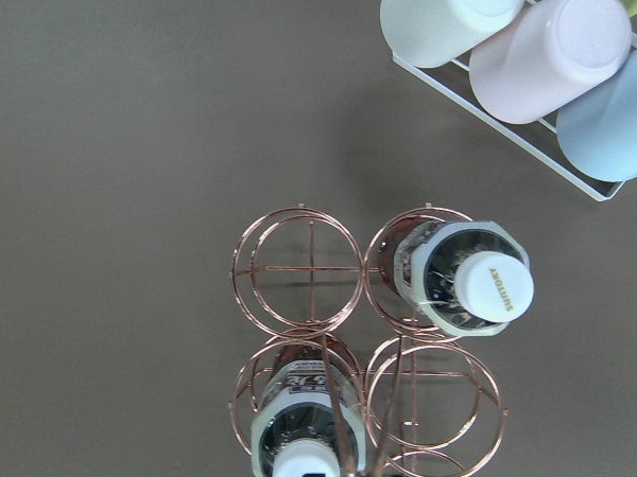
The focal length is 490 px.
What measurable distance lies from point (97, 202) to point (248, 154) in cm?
16.0

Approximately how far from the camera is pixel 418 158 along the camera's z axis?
45.1cm

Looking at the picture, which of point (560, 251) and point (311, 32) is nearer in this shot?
point (560, 251)

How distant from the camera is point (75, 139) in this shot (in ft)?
1.622

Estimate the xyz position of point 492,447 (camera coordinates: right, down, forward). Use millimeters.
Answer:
(149, 181, 426)

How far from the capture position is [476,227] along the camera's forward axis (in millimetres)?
286

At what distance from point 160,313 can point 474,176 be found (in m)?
0.320

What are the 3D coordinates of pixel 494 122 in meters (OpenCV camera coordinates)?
(0.157, -0.104, 0.440)

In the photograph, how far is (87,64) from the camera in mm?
496

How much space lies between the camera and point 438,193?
0.448 metres

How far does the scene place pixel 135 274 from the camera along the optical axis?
0.481 metres

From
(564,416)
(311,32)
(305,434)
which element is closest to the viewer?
(305,434)

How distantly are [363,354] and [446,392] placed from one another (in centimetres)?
8.0

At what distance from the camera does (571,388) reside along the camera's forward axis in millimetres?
427

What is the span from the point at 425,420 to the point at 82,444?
1.081ft

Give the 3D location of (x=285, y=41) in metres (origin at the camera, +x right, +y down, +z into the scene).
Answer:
(-0.032, -0.188, 0.472)

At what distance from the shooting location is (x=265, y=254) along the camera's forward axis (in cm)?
46.6

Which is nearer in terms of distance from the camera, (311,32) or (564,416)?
(564,416)

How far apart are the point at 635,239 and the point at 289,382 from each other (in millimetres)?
324

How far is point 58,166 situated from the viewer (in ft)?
1.626

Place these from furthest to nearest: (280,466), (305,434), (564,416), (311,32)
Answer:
1. (311,32)
2. (564,416)
3. (305,434)
4. (280,466)

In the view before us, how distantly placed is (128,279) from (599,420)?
44.5 cm

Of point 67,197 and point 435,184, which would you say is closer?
point 435,184
